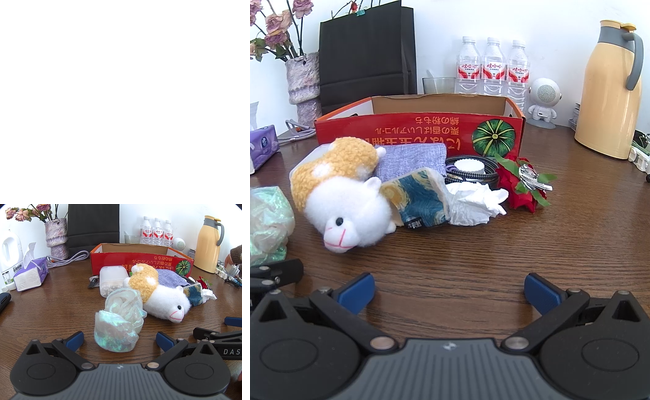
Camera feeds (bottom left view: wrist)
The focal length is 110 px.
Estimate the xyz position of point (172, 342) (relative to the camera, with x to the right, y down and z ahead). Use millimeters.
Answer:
(50, 35, 96)

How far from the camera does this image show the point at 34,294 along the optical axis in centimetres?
25.0

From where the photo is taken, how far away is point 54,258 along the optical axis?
1.430 feet

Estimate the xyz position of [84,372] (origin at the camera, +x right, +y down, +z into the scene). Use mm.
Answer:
(-20, 37, 52)

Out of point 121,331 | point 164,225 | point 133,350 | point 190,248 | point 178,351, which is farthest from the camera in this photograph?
point 190,248

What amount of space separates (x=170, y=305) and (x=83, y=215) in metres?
0.526

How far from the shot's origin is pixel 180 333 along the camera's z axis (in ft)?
0.519

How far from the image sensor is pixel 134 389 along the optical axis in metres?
0.042

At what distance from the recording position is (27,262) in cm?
24.3

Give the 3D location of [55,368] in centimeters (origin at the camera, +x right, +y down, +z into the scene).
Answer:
(-3.8, 3.7, 5.0)

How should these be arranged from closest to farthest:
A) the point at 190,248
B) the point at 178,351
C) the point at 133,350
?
1. the point at 178,351
2. the point at 133,350
3. the point at 190,248

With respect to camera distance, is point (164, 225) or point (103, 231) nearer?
point (103, 231)

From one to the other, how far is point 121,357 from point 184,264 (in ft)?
1.067

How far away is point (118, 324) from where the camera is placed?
0.112 metres

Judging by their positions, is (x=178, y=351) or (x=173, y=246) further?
(x=173, y=246)

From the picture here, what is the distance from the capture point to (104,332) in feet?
0.380

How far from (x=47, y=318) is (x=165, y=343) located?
0.202 metres

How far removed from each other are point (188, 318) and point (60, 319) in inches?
9.12

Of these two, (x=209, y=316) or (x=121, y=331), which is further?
(x=209, y=316)

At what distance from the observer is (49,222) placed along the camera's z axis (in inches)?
13.90

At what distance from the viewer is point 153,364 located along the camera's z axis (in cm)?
6.1

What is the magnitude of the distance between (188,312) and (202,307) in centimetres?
5.2

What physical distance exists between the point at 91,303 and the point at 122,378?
0.182m
